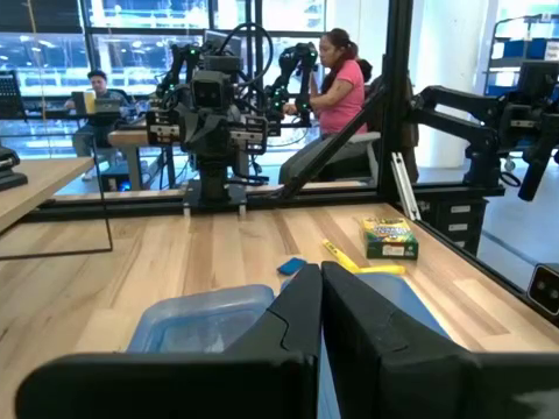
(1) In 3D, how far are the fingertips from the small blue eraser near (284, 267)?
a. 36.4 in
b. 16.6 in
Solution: b
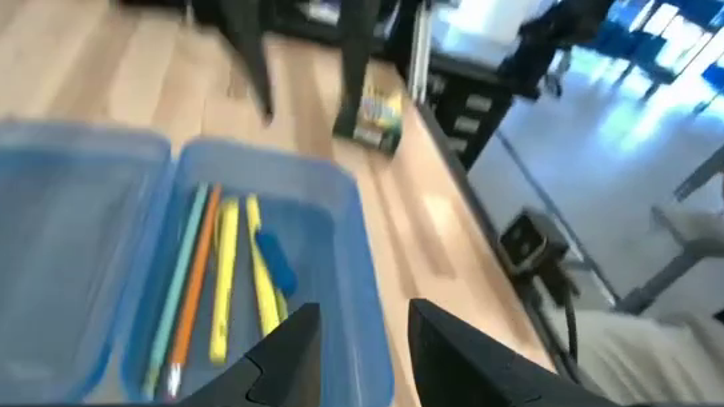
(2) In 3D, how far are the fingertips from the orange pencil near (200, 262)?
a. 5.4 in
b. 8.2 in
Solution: b
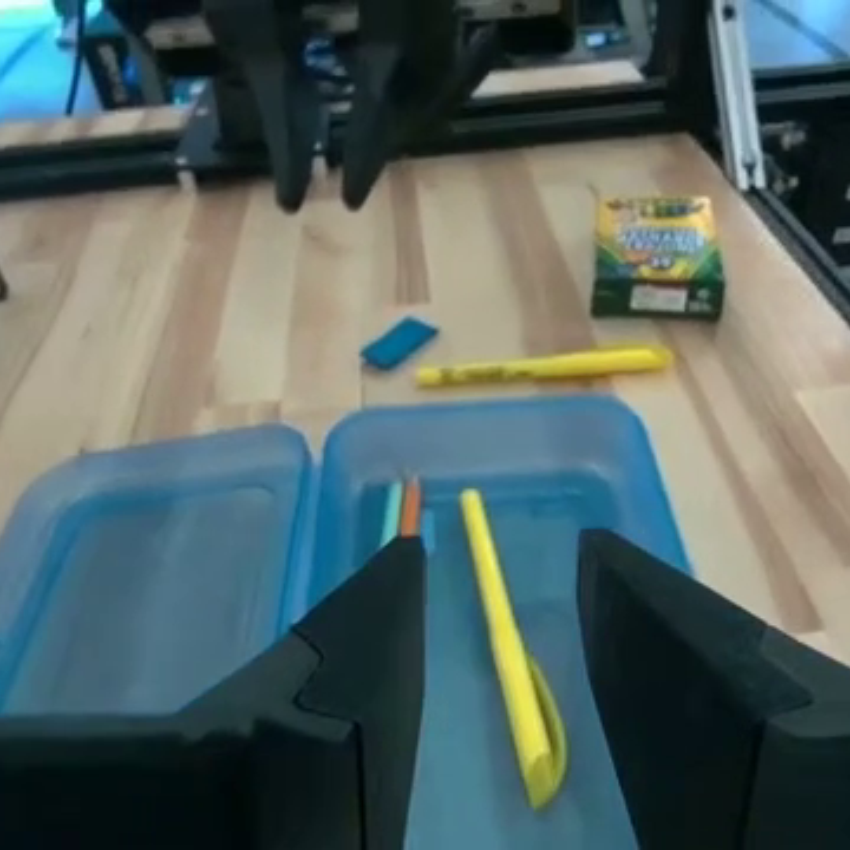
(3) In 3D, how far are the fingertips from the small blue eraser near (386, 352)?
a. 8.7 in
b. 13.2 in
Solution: b
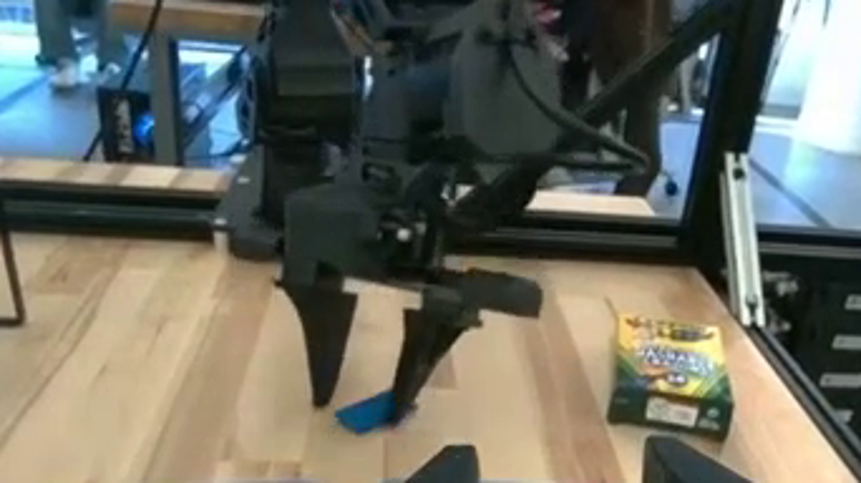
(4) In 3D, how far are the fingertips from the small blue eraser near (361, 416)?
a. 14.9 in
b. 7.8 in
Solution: a
